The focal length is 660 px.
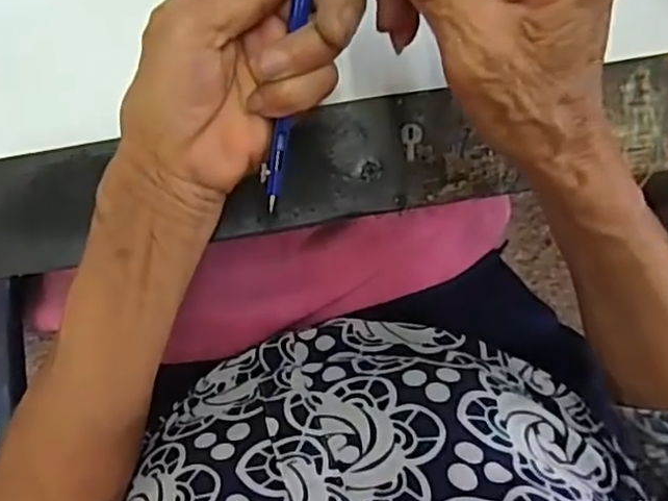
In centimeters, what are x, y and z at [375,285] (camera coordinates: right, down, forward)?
(2.2, 2.0, 39.5)

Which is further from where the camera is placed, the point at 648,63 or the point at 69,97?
the point at 648,63

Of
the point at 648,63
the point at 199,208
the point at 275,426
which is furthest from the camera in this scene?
the point at 648,63

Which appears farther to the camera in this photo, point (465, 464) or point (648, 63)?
point (648, 63)

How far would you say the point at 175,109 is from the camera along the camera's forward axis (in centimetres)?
23.5

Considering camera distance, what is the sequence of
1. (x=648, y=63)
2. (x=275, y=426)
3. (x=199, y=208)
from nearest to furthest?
(x=199, y=208), (x=275, y=426), (x=648, y=63)

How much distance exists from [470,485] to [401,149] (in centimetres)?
14.5

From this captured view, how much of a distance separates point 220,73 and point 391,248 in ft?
0.589

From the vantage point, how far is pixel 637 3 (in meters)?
0.323

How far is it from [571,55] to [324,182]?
0.396 feet

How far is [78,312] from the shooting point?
0.257m

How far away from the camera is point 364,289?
39.3cm

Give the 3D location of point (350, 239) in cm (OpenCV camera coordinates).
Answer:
(0.7, -0.7, 37.9)

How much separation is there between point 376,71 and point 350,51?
14mm

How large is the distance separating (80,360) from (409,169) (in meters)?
0.171

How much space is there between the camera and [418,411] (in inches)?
11.51

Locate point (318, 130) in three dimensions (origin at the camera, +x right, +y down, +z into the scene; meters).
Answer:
(-0.008, -0.054, 0.297)

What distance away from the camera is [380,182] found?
307mm

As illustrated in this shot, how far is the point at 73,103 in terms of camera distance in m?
0.300

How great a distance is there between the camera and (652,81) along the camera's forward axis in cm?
33.6

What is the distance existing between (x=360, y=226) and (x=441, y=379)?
0.346 feet

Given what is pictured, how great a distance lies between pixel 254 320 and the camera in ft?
1.230
